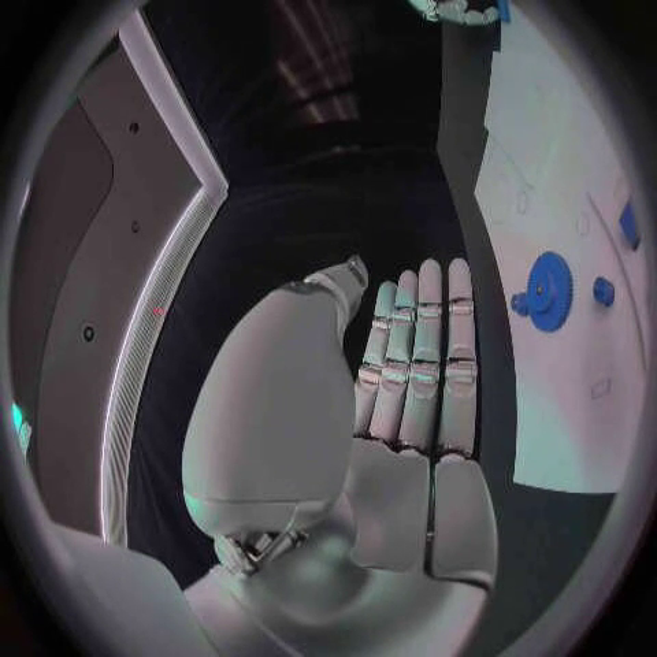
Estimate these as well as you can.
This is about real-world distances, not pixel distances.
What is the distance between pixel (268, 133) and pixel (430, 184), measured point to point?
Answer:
118.8 cm
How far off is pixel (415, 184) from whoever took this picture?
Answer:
91.0 cm
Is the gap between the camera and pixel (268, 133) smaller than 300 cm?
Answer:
yep
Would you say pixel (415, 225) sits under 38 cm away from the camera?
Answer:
nope
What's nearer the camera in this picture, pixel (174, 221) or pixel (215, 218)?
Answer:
pixel (174, 221)
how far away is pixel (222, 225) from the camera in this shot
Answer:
126.7 cm
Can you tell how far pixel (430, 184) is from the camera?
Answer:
88.5 cm
